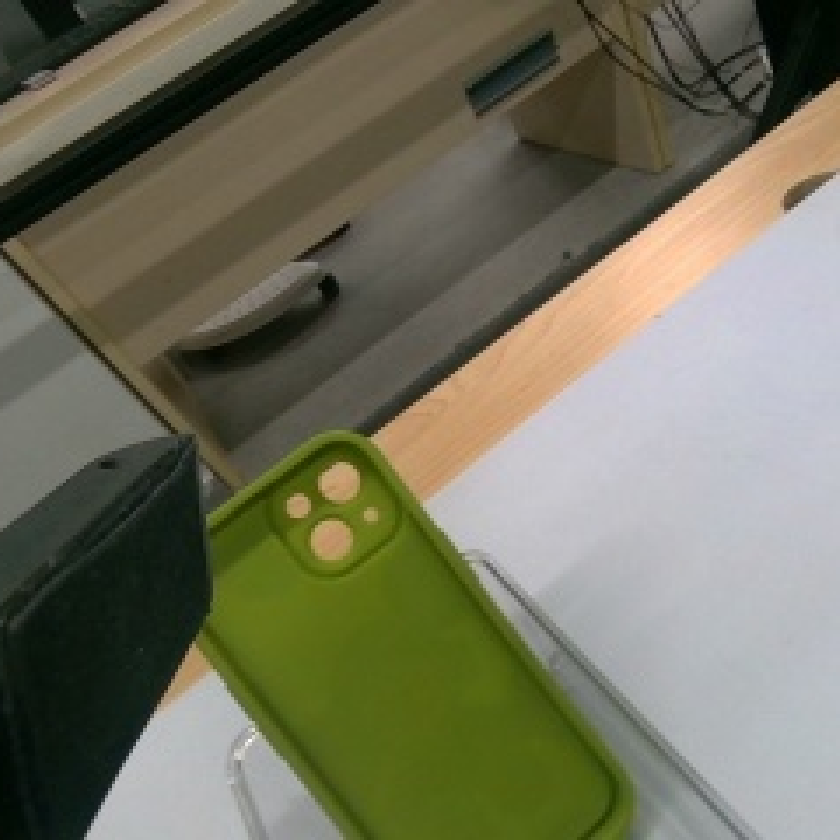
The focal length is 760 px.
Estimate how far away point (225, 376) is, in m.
1.88
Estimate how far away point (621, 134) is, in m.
1.73
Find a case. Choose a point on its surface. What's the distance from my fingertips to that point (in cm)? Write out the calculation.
Where the fingertips would meet: at (532, 470), depth ≈ 11.4 cm
Case: at (407, 684), depth ≈ 23.4 cm
Forward = object depth - fingertip depth = 23.4 - 11.4 = 12.0 cm
Right of the fingertips ≈ -2.8 cm
Down from the fingertips ≈ 7.4 cm
Total distance = √(forward² + right² + down²) = √(12.0² + (-2.8)² + 7.4²) = 14.4 cm
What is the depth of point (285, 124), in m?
1.27
